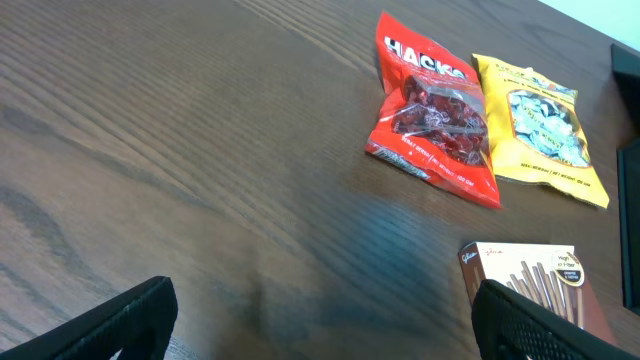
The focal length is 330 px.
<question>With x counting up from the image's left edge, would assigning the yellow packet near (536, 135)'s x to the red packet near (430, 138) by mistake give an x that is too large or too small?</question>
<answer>Too large.</answer>
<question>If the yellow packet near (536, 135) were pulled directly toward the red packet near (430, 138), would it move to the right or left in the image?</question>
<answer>Left.</answer>
